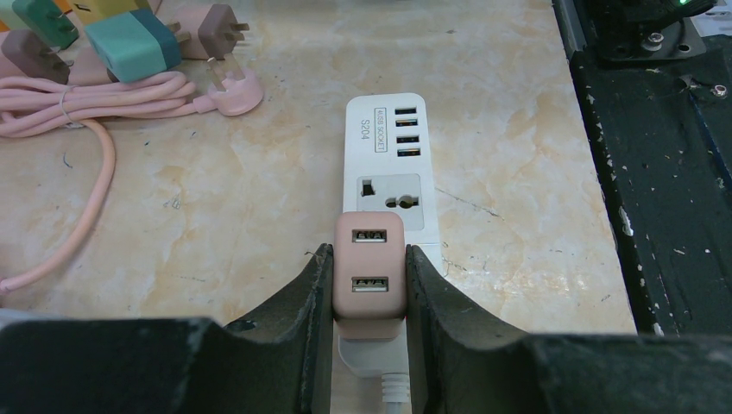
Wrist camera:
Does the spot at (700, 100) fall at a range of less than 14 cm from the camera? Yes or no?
No
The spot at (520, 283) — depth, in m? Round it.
0.20 m
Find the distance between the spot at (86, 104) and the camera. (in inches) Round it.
10 in
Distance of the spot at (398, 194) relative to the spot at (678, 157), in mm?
178 mm
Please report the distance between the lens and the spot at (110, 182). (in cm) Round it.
25 cm
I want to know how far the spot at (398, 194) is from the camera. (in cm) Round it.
20 cm
